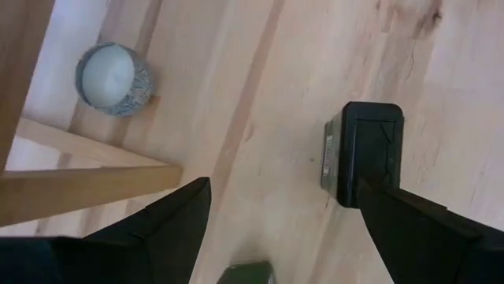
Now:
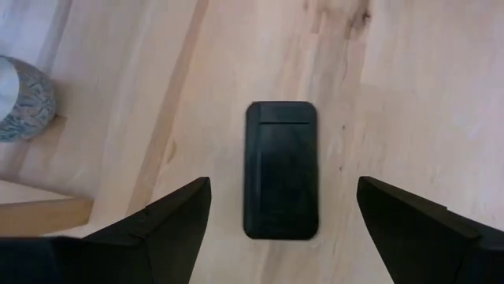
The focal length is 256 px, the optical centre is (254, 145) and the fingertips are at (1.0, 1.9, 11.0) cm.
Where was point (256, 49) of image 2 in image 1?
[328, 45]
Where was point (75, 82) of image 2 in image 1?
[167, 67]
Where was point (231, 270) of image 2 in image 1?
[298, 231]
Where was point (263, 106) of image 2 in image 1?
[358, 106]
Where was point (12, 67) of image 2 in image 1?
[128, 55]
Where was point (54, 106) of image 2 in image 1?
[153, 88]
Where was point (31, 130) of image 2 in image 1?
[138, 107]
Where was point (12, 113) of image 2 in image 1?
[129, 93]
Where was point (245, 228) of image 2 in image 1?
[340, 199]
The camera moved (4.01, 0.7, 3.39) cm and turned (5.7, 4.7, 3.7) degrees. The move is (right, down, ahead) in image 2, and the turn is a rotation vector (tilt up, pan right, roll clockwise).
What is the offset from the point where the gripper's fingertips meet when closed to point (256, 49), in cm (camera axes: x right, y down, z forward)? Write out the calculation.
Match in image 1: (328, 45)
Lens distortion: small
Corrected for the turn = (328, 45) rotated by (-5.7, -4.7, -3.7) degrees = (298, 71)
Parallax in x = 298 - 256 = 42 px
Pixels from centre = 298 - 254 = 44 px
Depth = (focal length * move right - pixels from centre * move ahead) / parallax = (256 * 4.01 - 44 * 3.39) / 42 = (1026.56 - 149.16) / 42 = 877.4 / 42 = 20.9 cm
Right of the camera = (x - centre x) * depth / focal length = (256 - 254) * 20.9 / 256 = 0.2 cm
Down from the camera = (y - centre y) * depth / focal length = (49 - 145) * 20.9 / 256 = -7.8 cm
Offset = (right, down, depth) - fingertips = (0.2, -7.8, 20.9) - (1.0, 1.9, 11.0) = (-0.8, -9.7, 9.9) cm
Would closing now pinch that exact spot? no
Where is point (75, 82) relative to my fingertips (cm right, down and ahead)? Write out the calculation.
Match in image 1: (167, 67)
Lens distortion: small
Corrected for the turn = (167, 67) rotated by (-5.7, -4.7, -3.7) degrees = (141, 98)
Parallax in x = 141 - 75 = 66 px
Pixels from centre = 141 - 254 = -113 px
Depth = (focal length * move right - pixels from centre * move ahead) / parallax = (256 * 4.01 - (-113) * 3.39) / 66 = (1026.56 - (-383.07)) / 66 = 1409.63 / 66 = 21.4 cm
Right of the camera ≈ -15.2 cm
Down from the camera ≈ -5.3 cm
Offset = (right, down, depth) - fingertips = (-15.2, -5.3, 21.4) - (1.0, 1.9, 11.0) = (-16.2, -7.2, 10.4) cm
Would closing now pinch that exact spot? no
